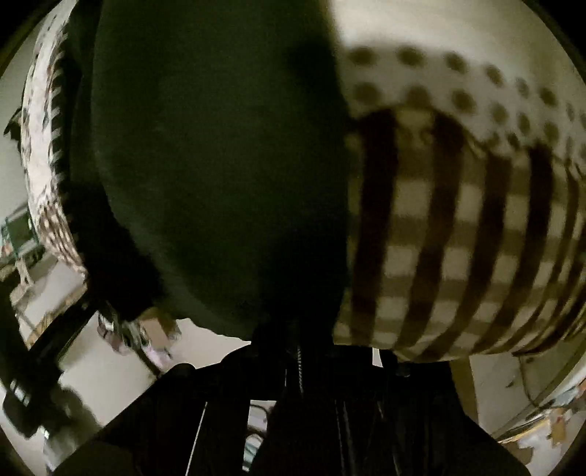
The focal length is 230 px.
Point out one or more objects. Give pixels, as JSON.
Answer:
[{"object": "blanket", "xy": [457, 220]}]

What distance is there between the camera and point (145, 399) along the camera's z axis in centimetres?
5.0
